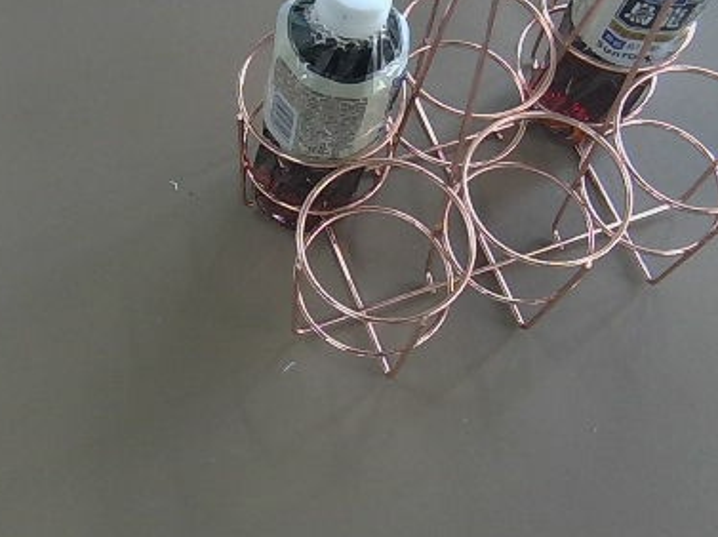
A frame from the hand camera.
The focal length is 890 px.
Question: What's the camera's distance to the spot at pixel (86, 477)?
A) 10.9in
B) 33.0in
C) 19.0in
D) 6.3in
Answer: C

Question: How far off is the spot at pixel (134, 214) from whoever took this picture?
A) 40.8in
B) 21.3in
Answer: B

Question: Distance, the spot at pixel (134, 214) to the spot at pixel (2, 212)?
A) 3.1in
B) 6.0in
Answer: A

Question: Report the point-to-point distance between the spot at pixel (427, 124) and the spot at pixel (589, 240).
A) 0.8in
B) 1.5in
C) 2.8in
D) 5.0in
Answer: D

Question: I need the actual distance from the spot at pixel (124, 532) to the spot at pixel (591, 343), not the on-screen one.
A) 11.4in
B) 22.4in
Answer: A

